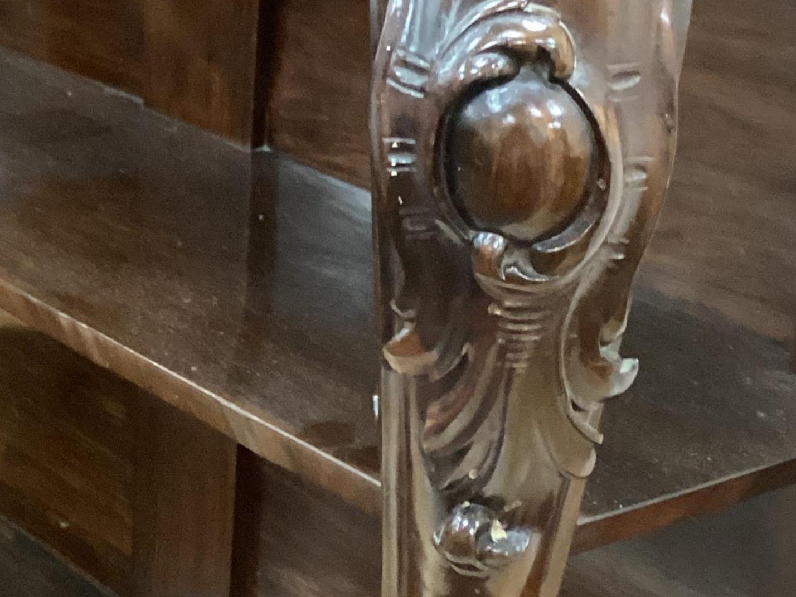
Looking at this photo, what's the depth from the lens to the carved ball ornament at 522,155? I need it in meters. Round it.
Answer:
1.6
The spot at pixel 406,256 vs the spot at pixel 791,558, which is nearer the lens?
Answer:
spot at pixel 406,256
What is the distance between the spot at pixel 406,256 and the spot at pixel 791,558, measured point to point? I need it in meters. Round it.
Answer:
0.5
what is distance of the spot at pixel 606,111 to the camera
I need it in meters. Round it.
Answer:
1.6
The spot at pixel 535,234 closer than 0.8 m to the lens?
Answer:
nope
